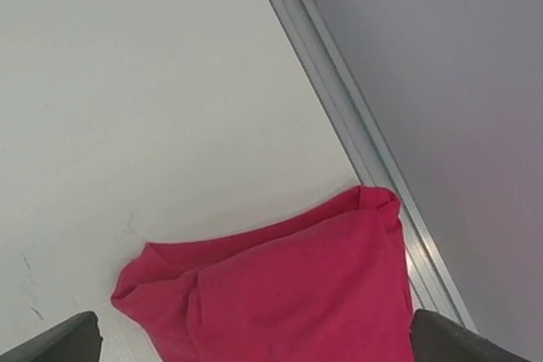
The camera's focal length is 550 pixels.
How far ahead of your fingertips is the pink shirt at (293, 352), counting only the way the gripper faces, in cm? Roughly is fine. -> Roughly 13 centimetres ahead of the tips.
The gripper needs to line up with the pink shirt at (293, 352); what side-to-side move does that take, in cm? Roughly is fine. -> Should be 3 centimetres right.
